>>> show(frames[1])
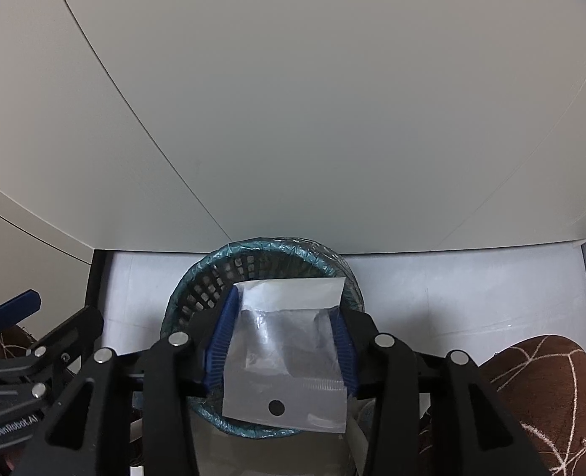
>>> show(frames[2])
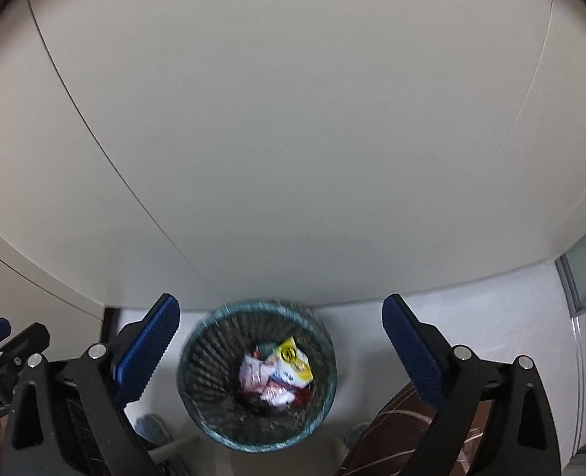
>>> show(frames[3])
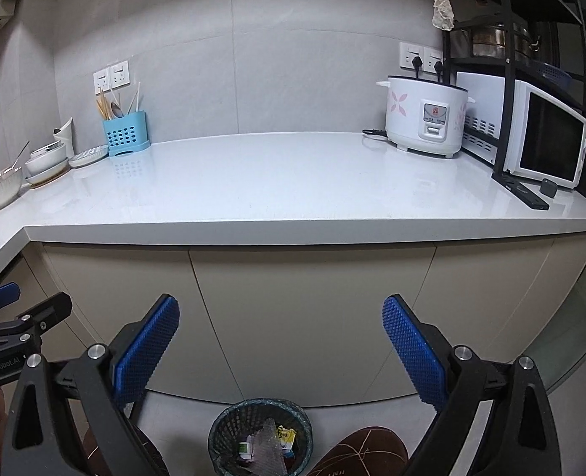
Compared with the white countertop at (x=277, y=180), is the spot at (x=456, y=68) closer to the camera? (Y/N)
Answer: N
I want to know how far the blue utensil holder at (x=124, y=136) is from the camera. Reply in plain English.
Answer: I'd say 676 mm.
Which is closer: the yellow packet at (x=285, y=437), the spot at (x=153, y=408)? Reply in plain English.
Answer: It's the yellow packet at (x=285, y=437).
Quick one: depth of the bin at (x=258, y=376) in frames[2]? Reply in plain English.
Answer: About 590 mm from the camera.
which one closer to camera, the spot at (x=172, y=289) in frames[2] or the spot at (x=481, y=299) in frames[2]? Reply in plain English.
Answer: The spot at (x=172, y=289) in frames[2] is closest.
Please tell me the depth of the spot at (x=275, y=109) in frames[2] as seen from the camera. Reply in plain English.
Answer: About 166 mm.
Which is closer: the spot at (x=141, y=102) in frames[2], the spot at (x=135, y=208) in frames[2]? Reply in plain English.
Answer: Going with the spot at (x=141, y=102) in frames[2].
